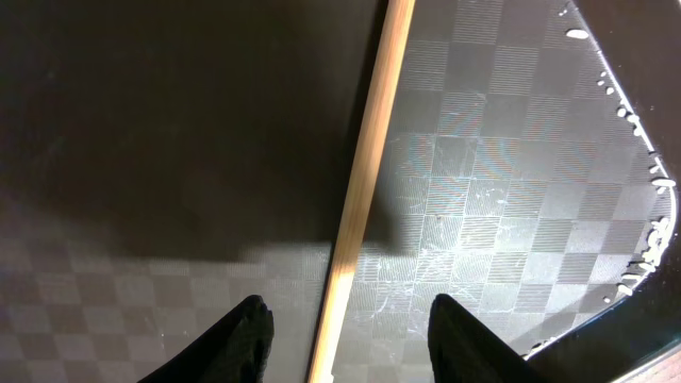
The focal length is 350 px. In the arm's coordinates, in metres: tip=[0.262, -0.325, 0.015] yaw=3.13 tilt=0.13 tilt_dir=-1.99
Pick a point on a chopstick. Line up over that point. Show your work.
Chopstick: pixel (362, 192)
Going straight down, the gripper lands at: (338, 279)
Gap right in the picture ≈ 0.008 m
Gap up in the picture ≈ 0.031 m
Picture right, in the arm's axes = (cos(yaw), sin(yaw)) = (cos(3.13), sin(3.13)) = (-1.000, 0.012)
Picture up, in the arm's axes = (-sin(yaw), cos(yaw)) = (-0.012, -1.000)
Move = gap right × picture right + gap up × picture up = 0.008 × (-1.000, 0.012) + 0.031 × (-0.012, -1.000) = (-0.008, -0.031) m
New position = tip + move = (0.262, -0.325) + (-0.008, -0.031) = (0.254, -0.356) m
Length of the move = √((-0.008)² + (-0.031)²) = 0.032 m
Lined up before the move (within 0.02 m)? 0.032 ≥ 0.02, so no
